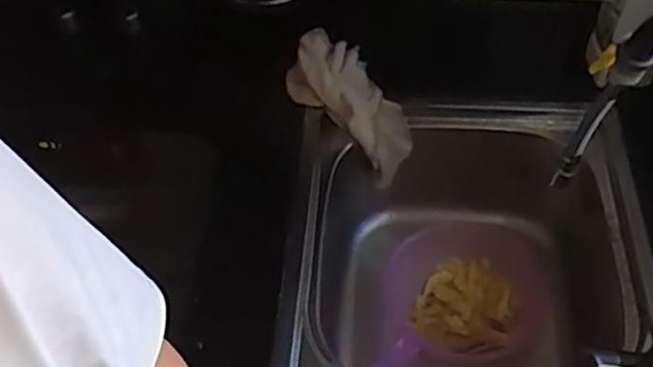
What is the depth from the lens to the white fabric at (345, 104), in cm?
91.5
